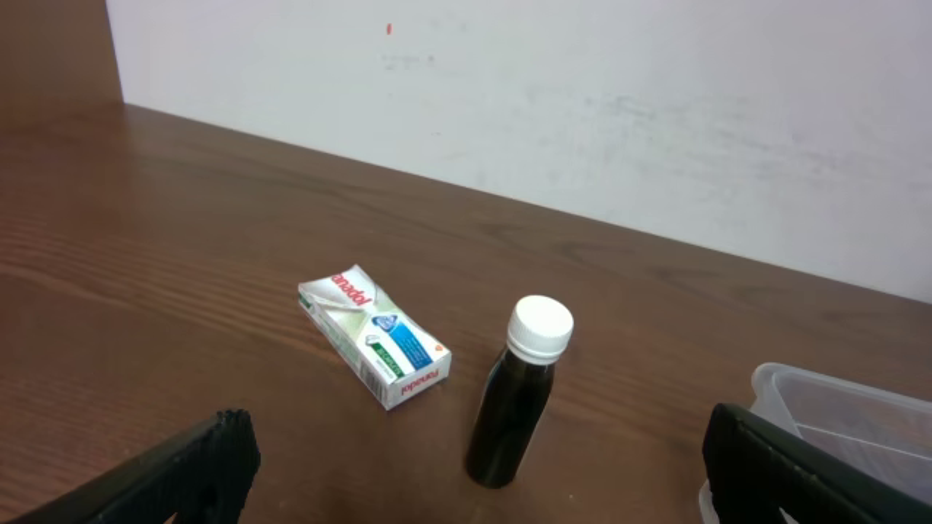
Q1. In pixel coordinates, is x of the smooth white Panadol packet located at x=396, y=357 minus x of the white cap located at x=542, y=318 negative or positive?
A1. Negative

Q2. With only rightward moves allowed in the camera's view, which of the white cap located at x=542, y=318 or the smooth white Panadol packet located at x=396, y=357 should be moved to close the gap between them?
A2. The smooth white Panadol packet

